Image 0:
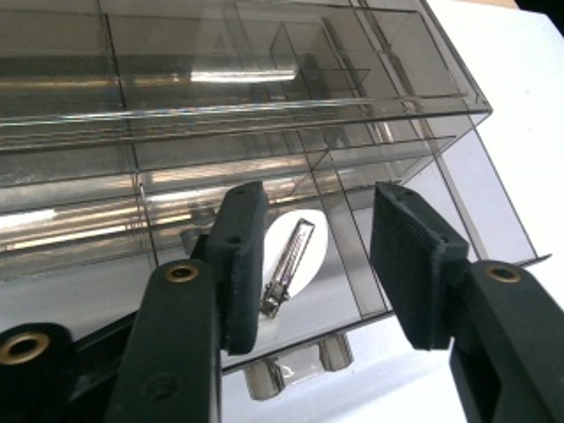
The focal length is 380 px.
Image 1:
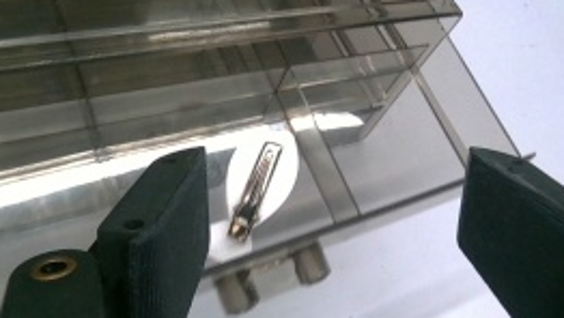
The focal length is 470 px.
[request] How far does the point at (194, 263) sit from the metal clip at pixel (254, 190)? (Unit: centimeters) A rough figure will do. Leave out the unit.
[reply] 8
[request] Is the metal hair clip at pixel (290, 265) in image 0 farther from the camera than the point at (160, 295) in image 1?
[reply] Yes.
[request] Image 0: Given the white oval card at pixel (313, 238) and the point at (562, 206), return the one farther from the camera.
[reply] point at (562, 206)
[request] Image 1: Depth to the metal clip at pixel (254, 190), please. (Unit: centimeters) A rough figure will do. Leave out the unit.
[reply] 17
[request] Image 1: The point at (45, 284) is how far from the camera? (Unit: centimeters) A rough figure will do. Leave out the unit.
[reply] 7
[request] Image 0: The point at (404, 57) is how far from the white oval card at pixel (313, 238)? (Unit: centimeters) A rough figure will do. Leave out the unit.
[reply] 12
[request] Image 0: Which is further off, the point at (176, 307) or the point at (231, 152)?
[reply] point at (231, 152)
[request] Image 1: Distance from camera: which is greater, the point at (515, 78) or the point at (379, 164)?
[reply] point at (515, 78)
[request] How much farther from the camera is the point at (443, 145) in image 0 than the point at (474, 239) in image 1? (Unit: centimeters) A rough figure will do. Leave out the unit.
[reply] 9
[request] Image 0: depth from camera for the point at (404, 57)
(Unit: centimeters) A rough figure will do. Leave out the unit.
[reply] 20
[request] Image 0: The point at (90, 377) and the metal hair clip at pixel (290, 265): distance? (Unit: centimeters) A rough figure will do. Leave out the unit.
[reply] 9
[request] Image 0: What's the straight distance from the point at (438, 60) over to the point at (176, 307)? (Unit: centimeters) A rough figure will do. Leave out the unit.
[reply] 17
